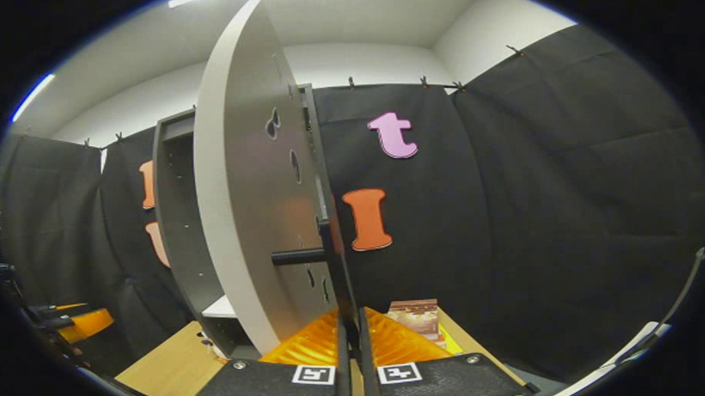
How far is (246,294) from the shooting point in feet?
0.269

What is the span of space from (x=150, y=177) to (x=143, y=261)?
294 mm

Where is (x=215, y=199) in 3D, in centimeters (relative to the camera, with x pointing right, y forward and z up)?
(-5.0, 8.0, 0.0)

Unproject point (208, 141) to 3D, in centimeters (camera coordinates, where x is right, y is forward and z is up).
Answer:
(-5.4, 7.9, 2.6)

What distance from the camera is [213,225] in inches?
3.14

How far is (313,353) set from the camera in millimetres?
74

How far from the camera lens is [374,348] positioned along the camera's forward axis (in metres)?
0.079

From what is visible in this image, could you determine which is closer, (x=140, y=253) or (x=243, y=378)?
(x=243, y=378)

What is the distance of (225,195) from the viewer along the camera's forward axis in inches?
3.15

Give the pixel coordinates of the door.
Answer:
[253, 188]

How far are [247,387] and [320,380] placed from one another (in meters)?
0.022

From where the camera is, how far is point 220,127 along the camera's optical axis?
80 millimetres

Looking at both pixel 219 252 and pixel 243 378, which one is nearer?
pixel 243 378

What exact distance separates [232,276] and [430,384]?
0.267 feet

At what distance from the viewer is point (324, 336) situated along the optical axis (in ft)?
0.294

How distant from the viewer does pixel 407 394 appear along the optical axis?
0.043 m

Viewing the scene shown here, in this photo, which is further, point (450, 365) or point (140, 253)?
point (140, 253)
